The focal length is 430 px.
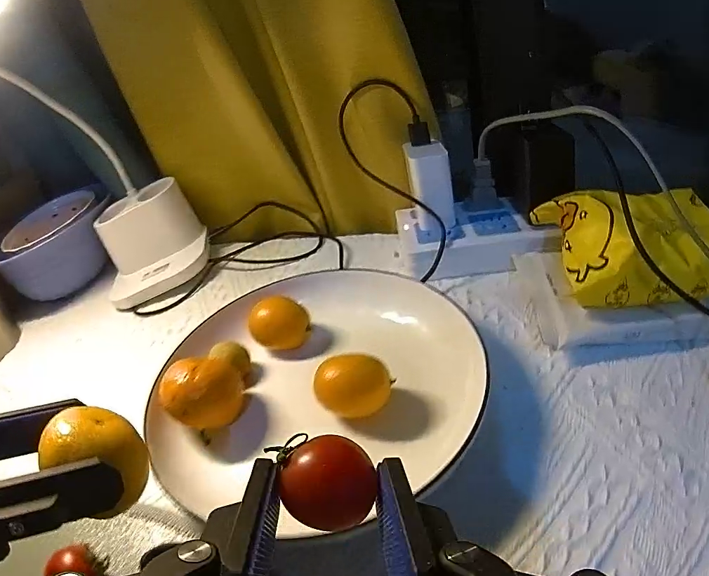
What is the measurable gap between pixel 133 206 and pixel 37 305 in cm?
18.7

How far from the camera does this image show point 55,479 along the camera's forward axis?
0.09 m

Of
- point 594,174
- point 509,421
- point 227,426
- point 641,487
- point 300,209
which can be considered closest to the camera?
point 641,487

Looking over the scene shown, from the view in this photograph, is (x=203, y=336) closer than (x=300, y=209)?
Yes

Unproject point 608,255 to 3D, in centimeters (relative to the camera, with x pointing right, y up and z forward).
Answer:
(13.9, 2.3, 20.8)

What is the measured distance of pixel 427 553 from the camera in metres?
0.07

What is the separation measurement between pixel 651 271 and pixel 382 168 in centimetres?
21.2

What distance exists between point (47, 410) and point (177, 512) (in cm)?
8.8

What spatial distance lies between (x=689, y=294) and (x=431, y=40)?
0.906 feet

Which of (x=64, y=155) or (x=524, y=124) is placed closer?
(x=524, y=124)

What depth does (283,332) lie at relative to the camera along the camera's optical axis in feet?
0.81

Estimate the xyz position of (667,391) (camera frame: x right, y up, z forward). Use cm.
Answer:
(17.4, -4.8, 18.7)

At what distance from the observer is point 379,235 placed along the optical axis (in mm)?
377

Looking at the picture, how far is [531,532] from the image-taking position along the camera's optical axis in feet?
0.49

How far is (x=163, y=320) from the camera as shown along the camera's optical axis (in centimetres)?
32.7

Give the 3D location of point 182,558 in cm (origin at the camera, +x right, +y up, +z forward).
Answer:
(-3.2, -5.0, 6.5)

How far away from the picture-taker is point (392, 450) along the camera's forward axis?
0.627 feet

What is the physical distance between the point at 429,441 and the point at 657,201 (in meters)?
0.22

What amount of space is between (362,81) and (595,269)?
0.659 ft

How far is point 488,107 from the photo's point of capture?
33.5 cm

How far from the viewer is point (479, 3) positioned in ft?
0.93

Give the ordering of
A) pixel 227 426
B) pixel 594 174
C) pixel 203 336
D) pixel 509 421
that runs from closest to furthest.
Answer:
pixel 509 421 < pixel 227 426 < pixel 203 336 < pixel 594 174

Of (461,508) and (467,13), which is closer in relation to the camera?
(461,508)
